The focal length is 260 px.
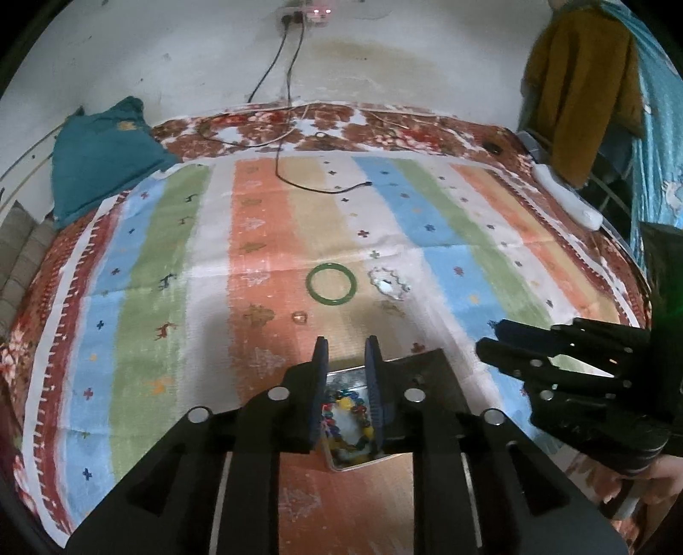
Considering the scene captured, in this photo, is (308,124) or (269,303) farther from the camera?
(308,124)

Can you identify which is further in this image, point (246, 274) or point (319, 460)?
point (246, 274)

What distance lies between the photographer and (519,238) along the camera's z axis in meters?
0.546

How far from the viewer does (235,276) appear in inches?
14.12

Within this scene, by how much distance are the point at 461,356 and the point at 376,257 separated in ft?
0.669

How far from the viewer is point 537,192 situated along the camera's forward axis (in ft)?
2.622

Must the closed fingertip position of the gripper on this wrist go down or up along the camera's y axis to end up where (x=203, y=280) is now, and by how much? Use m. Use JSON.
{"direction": "up", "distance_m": 0.036}

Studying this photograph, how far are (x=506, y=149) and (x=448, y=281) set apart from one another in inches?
37.34

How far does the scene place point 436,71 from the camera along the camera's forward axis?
78.7cm

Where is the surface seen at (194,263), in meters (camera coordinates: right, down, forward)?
(-0.235, -0.028, 0.360)

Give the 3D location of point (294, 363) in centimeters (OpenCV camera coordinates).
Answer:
(-5.9, 9.3, 28.8)

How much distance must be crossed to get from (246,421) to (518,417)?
1.149ft

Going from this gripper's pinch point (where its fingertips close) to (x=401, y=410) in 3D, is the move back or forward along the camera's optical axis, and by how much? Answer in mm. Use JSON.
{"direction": "back", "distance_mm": 60}

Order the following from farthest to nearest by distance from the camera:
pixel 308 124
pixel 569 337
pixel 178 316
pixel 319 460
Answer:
pixel 308 124 > pixel 178 316 > pixel 319 460 > pixel 569 337

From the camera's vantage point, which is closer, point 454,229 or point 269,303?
point 269,303

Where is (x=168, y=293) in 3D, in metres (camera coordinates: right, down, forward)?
(-0.258, 0.017, 0.320)

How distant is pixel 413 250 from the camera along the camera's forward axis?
0.442 metres

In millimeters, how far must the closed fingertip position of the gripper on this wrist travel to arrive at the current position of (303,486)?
183

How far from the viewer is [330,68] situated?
0.734 m

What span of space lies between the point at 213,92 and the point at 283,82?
0.872ft

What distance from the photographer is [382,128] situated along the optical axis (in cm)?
82.1

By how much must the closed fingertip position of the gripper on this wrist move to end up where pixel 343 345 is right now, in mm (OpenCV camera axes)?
(-2, 43, 187)

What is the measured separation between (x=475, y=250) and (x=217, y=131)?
2.726ft

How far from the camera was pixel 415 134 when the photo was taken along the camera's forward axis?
841mm

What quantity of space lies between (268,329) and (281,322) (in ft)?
0.065

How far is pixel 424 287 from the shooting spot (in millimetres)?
393

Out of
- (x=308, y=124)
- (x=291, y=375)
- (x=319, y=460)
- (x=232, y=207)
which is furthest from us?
(x=308, y=124)
